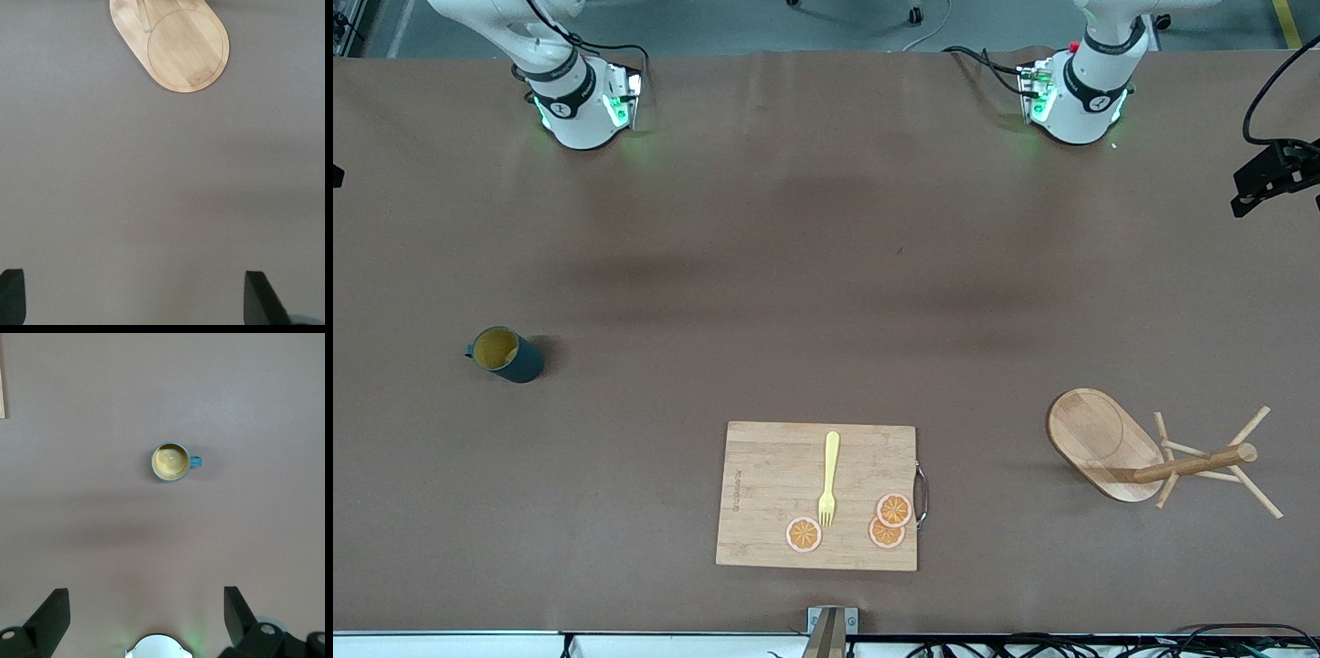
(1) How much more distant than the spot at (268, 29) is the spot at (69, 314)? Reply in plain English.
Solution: Along the optical axis, the spot at (69, 314) lies beyond the spot at (268, 29) by 0.095 m.
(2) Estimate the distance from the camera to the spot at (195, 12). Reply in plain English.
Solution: The distance from the camera to the spot at (195, 12) is 0.575 m.
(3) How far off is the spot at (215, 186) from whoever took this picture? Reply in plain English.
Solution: As far as I can tell, the spot at (215, 186) is 0.638 m from the camera.
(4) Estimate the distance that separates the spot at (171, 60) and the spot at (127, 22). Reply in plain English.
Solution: The Euclidean distance from the spot at (171, 60) to the spot at (127, 22) measures 0.092 m.
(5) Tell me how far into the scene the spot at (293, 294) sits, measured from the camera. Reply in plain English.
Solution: The spot at (293, 294) sits 0.675 m from the camera.
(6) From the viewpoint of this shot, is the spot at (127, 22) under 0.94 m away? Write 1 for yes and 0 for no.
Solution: 1
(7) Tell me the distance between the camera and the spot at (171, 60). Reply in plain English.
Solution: In camera coordinates, the spot at (171, 60) has a depth of 0.589 m.
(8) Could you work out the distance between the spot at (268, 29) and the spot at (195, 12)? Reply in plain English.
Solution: The spot at (195, 12) lies at a distance from the spot at (268, 29) of about 0.121 m.
